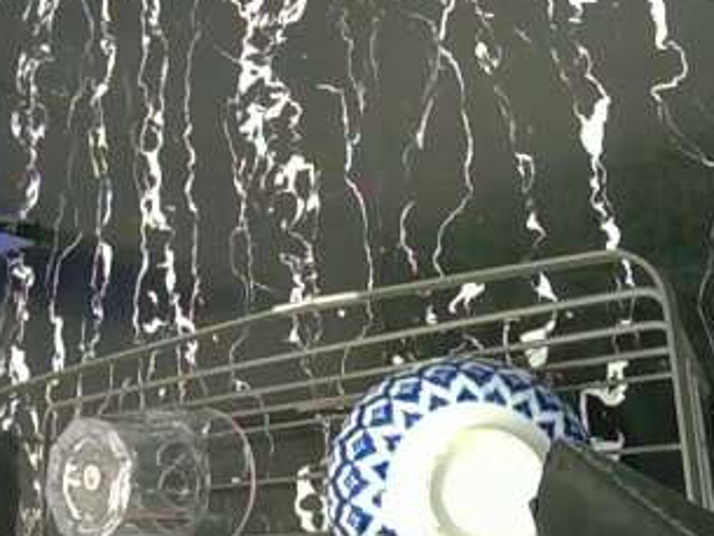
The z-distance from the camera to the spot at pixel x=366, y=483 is 357 mm.
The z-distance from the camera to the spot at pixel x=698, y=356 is 408 mm.
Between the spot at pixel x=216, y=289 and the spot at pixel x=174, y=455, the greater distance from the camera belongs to the spot at pixel x=216, y=289.
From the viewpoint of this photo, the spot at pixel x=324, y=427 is 520 mm away.
